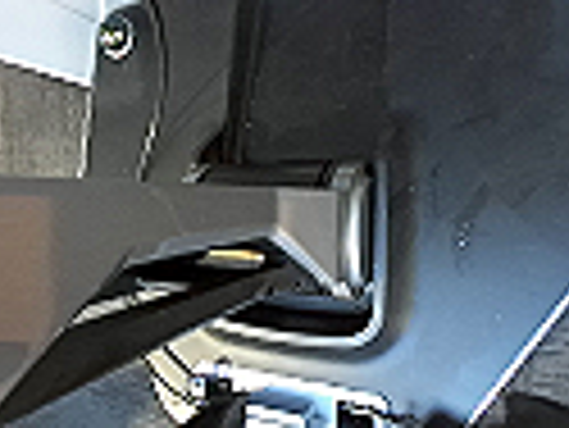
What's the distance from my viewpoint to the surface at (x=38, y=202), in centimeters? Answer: The camera is 11.8 cm from the surface at (x=38, y=202).
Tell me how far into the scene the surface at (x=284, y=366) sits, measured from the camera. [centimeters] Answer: 42.3 cm from the camera.
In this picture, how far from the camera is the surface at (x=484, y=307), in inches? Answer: Maybe 13.7 in.
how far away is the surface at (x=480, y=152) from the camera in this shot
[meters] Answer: The camera is 0.359 m from the surface at (x=480, y=152).
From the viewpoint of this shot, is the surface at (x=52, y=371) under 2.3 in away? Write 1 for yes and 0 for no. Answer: 0
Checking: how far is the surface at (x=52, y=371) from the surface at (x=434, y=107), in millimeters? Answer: I get 367 mm.
